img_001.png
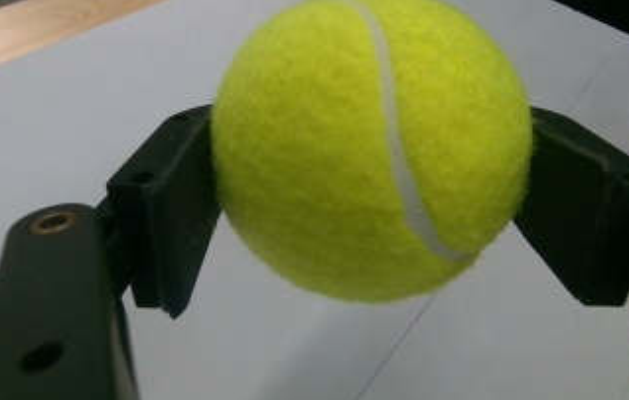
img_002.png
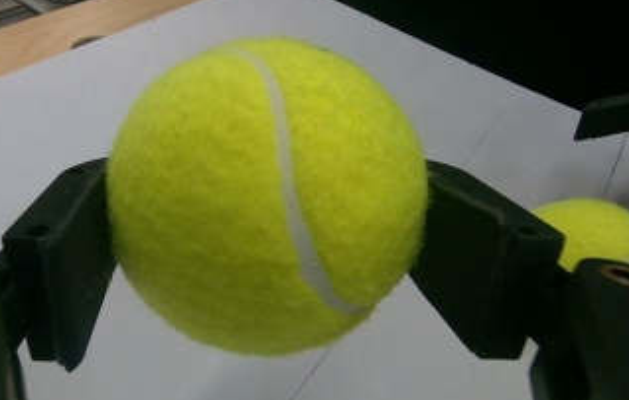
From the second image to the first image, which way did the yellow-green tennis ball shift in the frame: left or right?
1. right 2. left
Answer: 1
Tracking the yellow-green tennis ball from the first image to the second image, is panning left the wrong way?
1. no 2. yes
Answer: 1
